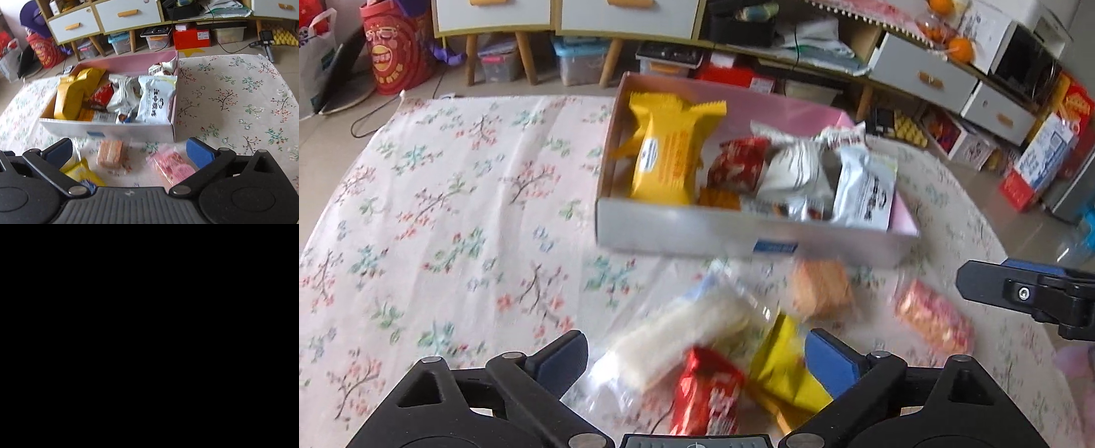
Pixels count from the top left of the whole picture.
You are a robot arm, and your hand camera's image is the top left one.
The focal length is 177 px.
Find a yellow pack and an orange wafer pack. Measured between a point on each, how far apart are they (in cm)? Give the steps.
Yellow pack: pixel (81, 171), depth ≈ 22.1 cm
Orange wafer pack: pixel (110, 154), depth ≈ 23.9 cm
Gap across the image ≈ 4.6 cm
Depth gap = 23.9 - 22.1 = 1.8 cm
Total distance = √(gap across the image² + depth gap²) = √(4.6² + 1.8²) = 4.9 cm
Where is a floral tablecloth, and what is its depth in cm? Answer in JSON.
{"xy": [237, 103], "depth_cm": 26.2}
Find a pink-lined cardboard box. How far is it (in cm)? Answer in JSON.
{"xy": [107, 130], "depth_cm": 25.9}
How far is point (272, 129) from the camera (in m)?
0.20
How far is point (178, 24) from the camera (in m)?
0.95
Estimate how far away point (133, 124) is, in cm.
23.6
